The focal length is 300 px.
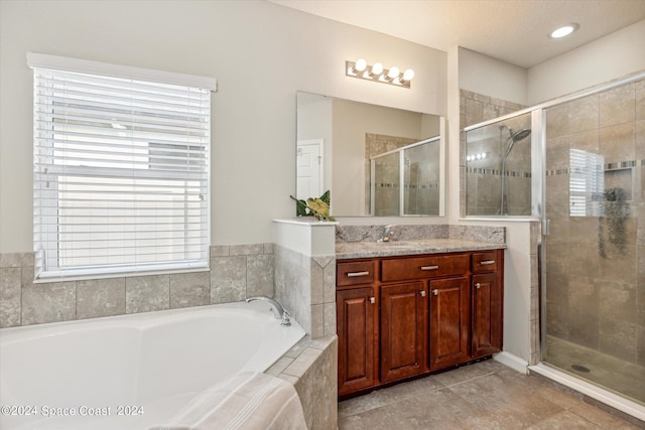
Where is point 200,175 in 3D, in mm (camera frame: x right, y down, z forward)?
(-794, -255, 1958)

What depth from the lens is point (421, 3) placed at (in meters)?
2.11

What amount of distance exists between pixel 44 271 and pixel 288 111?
5.63 ft

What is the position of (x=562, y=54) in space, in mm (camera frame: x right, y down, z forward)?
(2189, -1459, 2748)

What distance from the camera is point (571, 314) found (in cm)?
241

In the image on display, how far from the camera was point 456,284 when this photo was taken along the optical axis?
6.69 ft

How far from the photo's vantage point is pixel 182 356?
162 cm

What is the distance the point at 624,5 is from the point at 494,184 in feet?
4.72

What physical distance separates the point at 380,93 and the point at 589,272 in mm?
2125

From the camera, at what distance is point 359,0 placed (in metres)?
2.08

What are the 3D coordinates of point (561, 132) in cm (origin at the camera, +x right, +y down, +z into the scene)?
(178, -61, 224)

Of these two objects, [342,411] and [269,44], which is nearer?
[342,411]

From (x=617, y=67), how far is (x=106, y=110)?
12.1ft

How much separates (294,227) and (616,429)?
1.96 metres

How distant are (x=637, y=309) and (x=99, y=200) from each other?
3.54 meters

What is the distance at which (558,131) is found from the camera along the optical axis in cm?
221

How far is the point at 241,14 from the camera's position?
2.01 metres

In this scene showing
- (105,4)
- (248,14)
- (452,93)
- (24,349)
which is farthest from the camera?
(452,93)

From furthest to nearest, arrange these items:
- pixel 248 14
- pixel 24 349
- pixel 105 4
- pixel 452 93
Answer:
pixel 452 93 > pixel 248 14 > pixel 105 4 > pixel 24 349

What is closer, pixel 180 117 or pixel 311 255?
pixel 311 255

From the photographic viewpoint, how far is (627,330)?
2141 mm

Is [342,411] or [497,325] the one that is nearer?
[342,411]

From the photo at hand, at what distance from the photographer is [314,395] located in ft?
4.22
